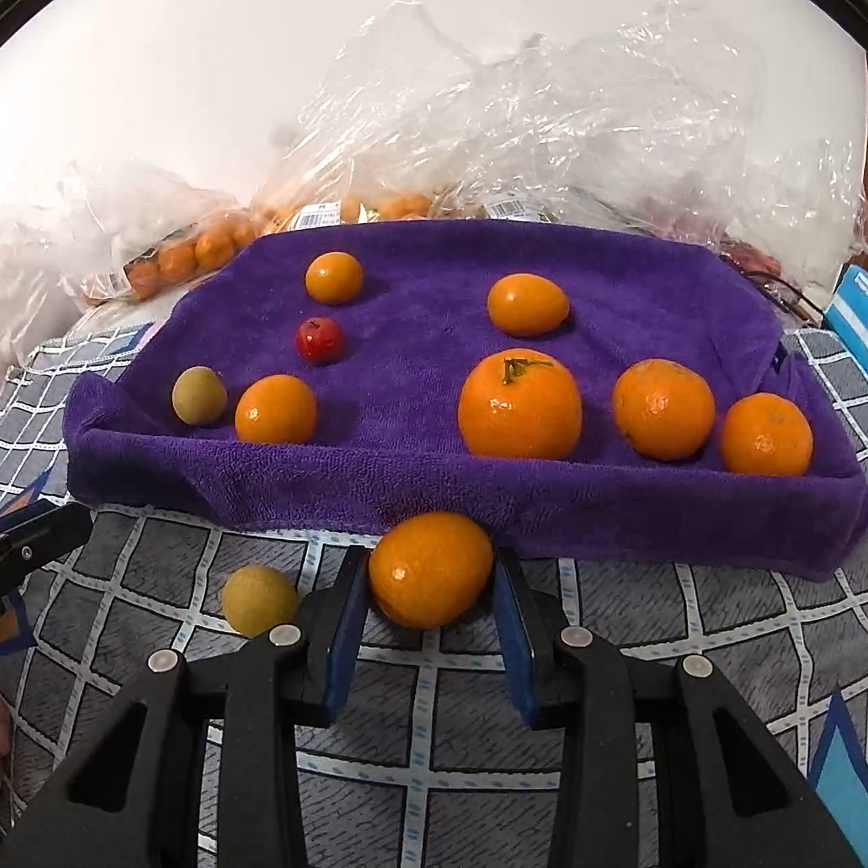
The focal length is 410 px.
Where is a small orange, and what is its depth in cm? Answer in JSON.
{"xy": [430, 568], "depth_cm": 10.0}
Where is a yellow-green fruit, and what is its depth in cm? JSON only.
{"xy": [197, 396], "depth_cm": 16.2}
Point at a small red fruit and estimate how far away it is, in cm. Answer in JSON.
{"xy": [320, 339], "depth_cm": 18.7}
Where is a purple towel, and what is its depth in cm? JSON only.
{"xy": [423, 481], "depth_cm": 11.2}
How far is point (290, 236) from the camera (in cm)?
25.4
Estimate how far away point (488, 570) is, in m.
0.108
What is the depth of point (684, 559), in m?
0.116
